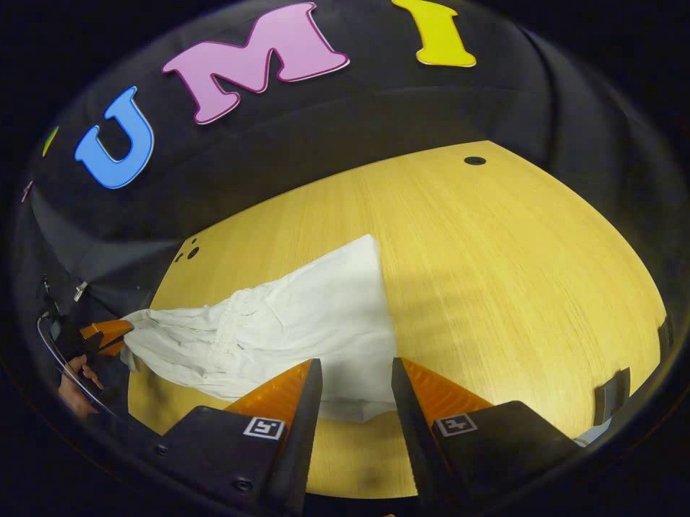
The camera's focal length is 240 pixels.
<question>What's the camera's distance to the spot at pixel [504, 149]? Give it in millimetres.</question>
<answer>478 mm</answer>
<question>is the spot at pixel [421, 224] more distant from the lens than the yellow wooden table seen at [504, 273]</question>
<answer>Yes</answer>
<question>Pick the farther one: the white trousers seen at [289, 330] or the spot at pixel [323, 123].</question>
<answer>The spot at pixel [323, 123]</answer>
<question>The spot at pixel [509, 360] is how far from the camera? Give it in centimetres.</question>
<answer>17.7 cm</answer>
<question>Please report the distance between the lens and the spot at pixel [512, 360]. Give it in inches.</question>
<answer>6.9 in</answer>
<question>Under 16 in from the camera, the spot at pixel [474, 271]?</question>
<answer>Yes</answer>
